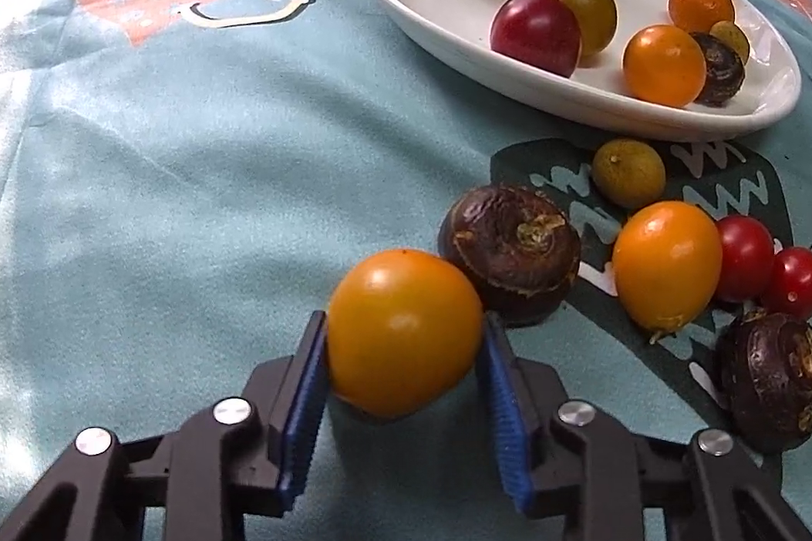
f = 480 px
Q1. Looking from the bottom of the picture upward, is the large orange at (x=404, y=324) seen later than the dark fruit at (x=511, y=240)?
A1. no

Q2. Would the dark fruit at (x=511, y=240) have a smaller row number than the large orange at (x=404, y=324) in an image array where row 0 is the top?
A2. yes

